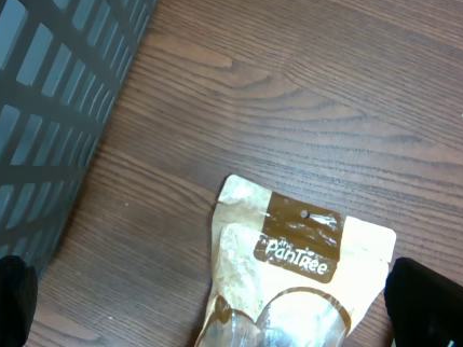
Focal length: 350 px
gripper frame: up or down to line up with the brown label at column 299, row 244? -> Down
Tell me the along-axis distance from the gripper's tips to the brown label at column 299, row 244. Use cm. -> About 16.6 centimeters
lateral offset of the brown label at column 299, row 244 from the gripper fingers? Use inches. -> 3.4 inches right
